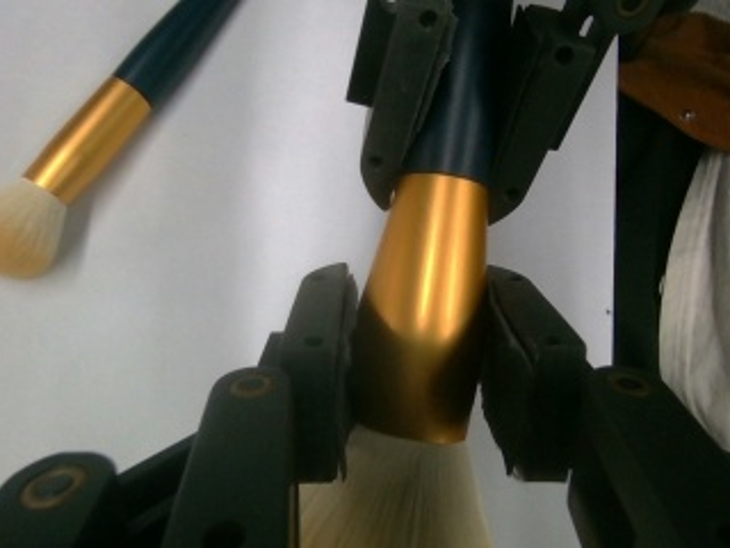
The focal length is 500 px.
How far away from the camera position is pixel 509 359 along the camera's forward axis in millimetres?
74

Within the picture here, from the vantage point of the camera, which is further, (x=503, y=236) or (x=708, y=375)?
(x=708, y=375)

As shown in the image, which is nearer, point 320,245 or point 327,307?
point 327,307

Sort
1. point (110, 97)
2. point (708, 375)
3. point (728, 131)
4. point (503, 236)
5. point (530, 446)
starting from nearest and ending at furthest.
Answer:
point (530, 446) → point (110, 97) → point (503, 236) → point (708, 375) → point (728, 131)

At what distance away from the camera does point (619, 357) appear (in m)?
0.279

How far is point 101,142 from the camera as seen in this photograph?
0.167 m

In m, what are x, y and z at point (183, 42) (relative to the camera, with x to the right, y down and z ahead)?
(-0.066, -0.085, 0.180)

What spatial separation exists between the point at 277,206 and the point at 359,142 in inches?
1.66

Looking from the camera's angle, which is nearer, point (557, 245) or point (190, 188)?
point (190, 188)

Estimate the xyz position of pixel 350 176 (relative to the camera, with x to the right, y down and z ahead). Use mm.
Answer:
(-6, -38, 196)

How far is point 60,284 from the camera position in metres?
0.172

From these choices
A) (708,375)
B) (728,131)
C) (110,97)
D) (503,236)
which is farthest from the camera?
(728,131)

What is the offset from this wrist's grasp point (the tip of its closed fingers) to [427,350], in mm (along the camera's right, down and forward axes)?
(0, 4, -38)

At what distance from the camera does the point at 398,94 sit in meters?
0.077

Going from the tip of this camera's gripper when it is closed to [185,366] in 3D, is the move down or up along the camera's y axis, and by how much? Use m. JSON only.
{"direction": "down", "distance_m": 0.025}

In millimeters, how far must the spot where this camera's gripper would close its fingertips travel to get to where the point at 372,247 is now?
82

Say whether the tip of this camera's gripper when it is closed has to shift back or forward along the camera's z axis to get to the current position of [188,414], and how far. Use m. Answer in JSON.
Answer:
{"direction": "forward", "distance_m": 0.059}

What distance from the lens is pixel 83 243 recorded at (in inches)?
6.91

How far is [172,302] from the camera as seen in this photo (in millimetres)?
178

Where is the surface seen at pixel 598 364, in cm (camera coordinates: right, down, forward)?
(9.3, 3.6, 19.6)

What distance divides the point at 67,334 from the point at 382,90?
149 millimetres

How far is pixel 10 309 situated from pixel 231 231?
79 millimetres

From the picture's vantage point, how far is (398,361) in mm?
76

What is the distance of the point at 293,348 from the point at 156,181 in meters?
0.139

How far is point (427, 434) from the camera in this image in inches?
3.02

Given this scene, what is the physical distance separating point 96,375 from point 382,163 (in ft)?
0.437

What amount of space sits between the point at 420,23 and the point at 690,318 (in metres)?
0.279
